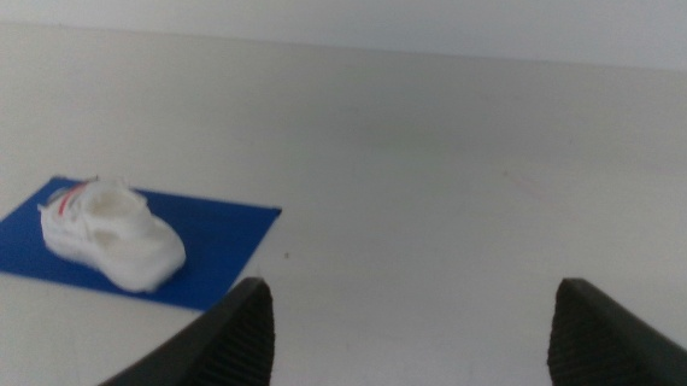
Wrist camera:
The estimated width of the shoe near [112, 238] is 6 cm.
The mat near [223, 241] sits 38 cm from the camera.
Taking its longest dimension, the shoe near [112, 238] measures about 10 cm.
